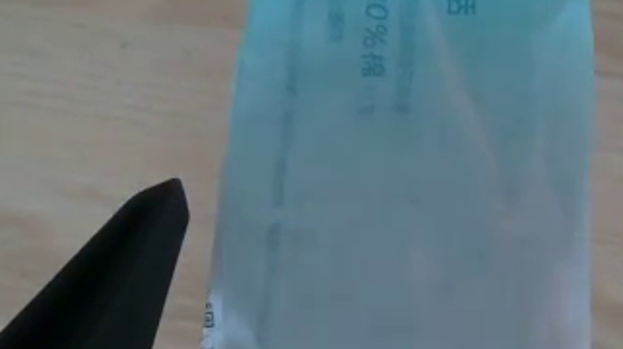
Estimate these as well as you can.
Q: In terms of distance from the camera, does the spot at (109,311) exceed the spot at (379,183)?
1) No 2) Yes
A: 1
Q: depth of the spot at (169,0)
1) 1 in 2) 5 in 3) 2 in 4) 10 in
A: 4
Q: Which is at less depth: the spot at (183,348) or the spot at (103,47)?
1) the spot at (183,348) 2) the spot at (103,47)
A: 1
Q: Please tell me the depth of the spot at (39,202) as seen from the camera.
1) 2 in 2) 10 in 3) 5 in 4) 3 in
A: 2
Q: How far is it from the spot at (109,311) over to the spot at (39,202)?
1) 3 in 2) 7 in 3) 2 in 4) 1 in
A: 2
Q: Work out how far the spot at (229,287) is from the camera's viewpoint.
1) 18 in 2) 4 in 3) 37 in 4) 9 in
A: 2
